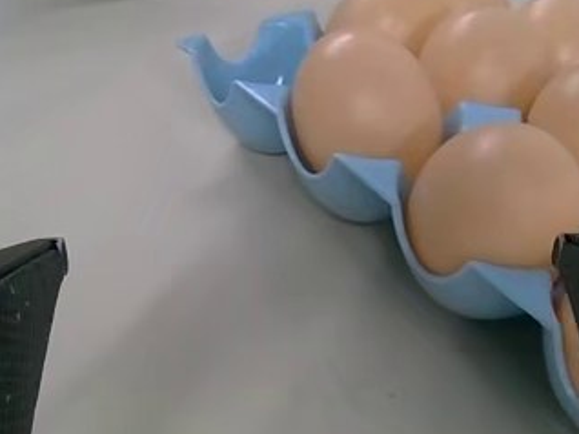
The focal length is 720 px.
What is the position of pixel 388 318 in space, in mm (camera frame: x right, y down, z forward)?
(26, 27, 192)

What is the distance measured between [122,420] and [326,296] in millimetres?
65

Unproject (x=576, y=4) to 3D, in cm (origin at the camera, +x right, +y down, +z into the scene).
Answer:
(10.0, -7.4, 25.1)

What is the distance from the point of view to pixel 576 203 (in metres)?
0.166

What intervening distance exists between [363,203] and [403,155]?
1.7cm

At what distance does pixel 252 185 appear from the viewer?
232mm

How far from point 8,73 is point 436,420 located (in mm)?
201

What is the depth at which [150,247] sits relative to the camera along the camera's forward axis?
8.01 inches

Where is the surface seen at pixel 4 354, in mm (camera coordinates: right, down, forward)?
(-32, 15, 79)

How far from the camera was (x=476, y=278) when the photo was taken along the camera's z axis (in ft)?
0.532

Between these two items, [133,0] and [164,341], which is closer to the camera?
[164,341]

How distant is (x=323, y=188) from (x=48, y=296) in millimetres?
117

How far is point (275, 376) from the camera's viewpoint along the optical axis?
17.2 cm

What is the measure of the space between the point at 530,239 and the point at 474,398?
0.137 feet

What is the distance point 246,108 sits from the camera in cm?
21.4

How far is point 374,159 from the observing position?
19.2 centimetres

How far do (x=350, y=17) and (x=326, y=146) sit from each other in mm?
74

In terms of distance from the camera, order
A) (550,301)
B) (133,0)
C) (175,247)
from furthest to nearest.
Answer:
(133,0) > (175,247) > (550,301)

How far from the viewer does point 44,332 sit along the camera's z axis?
0.304 ft

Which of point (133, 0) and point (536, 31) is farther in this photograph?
point (133, 0)

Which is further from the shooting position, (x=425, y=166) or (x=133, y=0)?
(x=133, y=0)

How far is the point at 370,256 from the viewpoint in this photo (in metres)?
0.210

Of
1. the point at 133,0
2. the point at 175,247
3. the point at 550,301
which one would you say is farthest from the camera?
the point at 133,0
